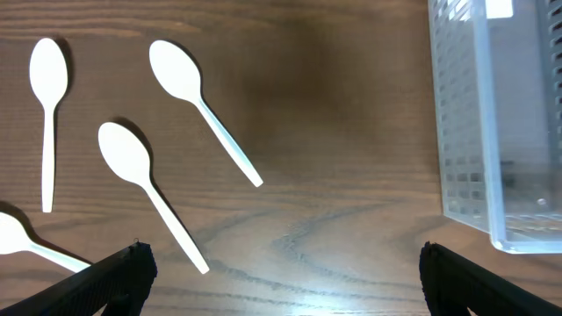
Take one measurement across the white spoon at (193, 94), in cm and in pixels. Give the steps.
True span ≈ 17.8 cm
Endpoints: (154, 42), (260, 184)
Apparent span = √((260 - 154)² + (184 - 42)²) = 177 px
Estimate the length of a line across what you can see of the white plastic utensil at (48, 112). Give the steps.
True span ≈ 17.2 cm
Endpoints: (48, 39), (48, 211)
Apparent span = 211 - 39 = 172 px
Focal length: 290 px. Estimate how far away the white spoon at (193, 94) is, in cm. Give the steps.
Distance from the camera = focal length · true span / apparent span = 290 · 17.8 / 177 = 29.2 cm
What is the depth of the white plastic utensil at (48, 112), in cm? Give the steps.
Distance from the camera = focal length · true span / apparent span = 290 · 17.2 / 172 = 29.0 cm
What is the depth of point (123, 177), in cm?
27.7
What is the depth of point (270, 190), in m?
0.27
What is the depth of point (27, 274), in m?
0.28
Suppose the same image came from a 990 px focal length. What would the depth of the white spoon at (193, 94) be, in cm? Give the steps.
Distance from the camera = focal length · true span / apparent span = 990 · 17.8 / 177 = 99.6 cm
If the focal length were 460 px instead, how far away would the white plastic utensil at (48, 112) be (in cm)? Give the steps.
Distance from the camera = focal length · true span / apparent span = 460 · 17.2 / 172 = 46.0 cm
